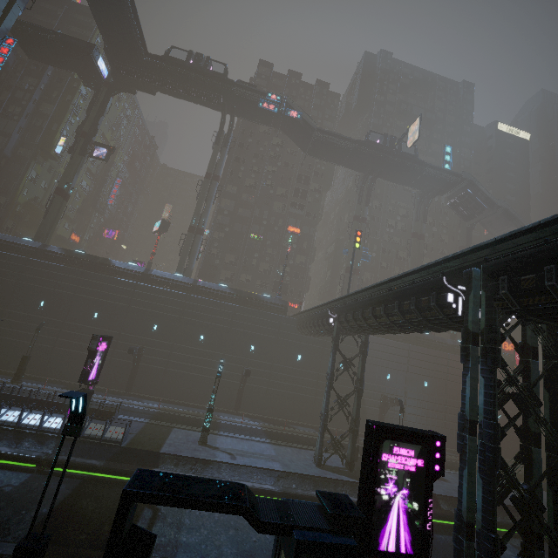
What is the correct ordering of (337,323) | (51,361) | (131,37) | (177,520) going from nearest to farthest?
(177,520)
(337,323)
(51,361)
(131,37)

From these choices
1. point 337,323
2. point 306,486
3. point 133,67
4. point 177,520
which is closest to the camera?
point 177,520

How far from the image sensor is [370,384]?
117ft

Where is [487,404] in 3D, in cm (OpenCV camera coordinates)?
(672, 405, 898)

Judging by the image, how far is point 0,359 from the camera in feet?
96.1

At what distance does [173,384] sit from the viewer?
1251 inches

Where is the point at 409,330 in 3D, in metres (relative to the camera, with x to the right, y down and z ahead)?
(7.33, 2.87, 15.69)

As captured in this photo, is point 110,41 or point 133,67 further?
point 133,67

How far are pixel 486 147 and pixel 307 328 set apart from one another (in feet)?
224

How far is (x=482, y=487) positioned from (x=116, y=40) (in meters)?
53.4

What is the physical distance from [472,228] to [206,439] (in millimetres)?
51992

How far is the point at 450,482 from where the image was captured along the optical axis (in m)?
23.1

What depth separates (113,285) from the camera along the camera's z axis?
107 feet

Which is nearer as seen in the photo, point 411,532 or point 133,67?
point 411,532

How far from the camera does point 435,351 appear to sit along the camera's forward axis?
126 feet

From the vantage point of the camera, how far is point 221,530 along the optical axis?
1318 cm

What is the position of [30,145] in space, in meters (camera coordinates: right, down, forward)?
(-40.48, -21.77, 45.38)

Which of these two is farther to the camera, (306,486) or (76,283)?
(76,283)

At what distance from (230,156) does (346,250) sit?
1176 inches

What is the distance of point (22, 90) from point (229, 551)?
67.2 m

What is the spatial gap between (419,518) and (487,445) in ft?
10.2

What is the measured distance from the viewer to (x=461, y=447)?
9.48m

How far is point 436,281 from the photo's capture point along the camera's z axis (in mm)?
11781
